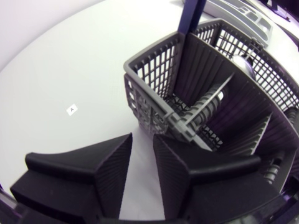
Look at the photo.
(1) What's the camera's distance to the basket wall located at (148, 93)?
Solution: 96 mm
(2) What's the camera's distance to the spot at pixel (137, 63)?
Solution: 109 mm
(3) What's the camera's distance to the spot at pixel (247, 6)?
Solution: 378 mm
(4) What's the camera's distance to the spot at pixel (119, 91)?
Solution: 226 mm
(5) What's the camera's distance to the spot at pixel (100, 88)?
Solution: 229 mm
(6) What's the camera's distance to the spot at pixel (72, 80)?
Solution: 236 mm
